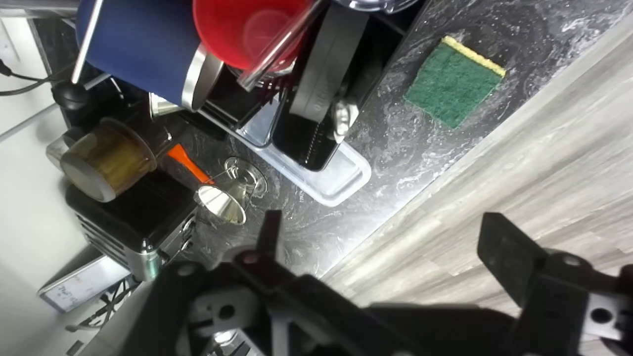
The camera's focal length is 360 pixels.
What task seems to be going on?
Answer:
Possibly tidying or handling items on a kitchen counter.
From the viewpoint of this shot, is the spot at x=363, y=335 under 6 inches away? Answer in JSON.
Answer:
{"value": true}
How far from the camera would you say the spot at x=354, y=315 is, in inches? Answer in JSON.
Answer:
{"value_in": 3.3}
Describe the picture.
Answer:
A tilted view from above a gripper shows a dark marbled kitchen counter crowded with dishes in a rack, a toaster and other kitchen items, beside a pale wood-look floor.
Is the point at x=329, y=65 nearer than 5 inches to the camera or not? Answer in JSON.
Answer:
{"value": false}
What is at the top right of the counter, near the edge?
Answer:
It is a green and yellow scrubbing sponge.
